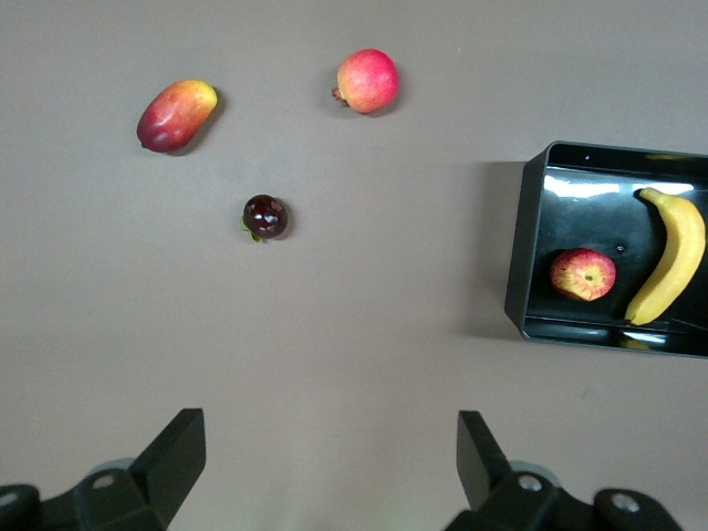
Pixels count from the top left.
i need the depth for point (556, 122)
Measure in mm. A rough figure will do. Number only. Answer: 594
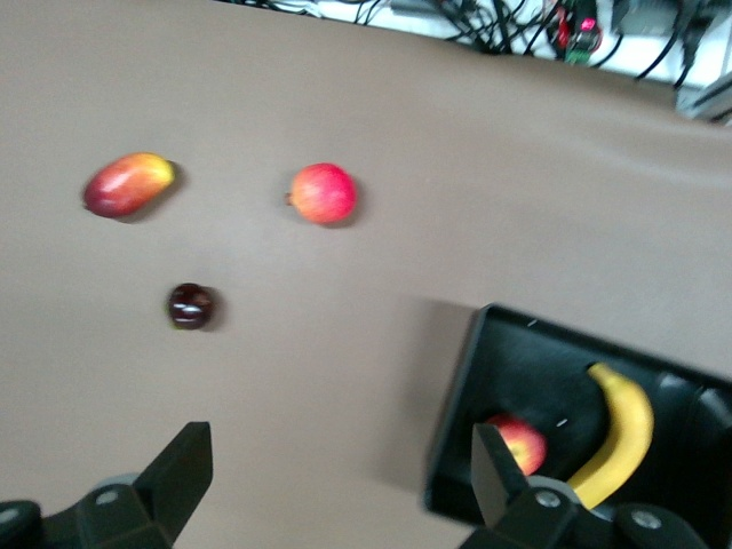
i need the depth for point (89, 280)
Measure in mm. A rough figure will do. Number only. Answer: 615
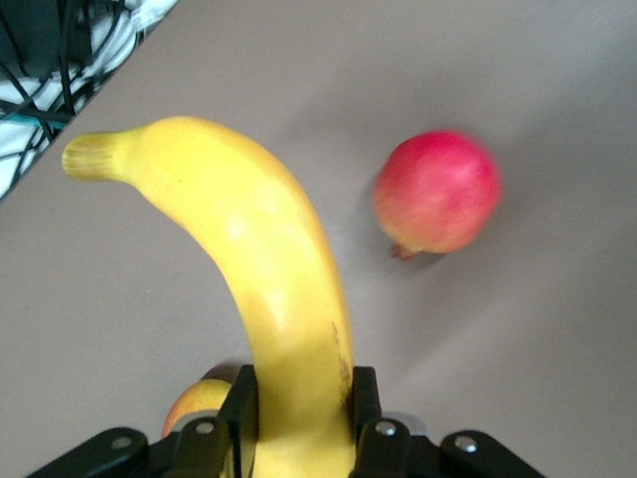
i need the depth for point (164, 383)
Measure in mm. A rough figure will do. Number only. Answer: 388
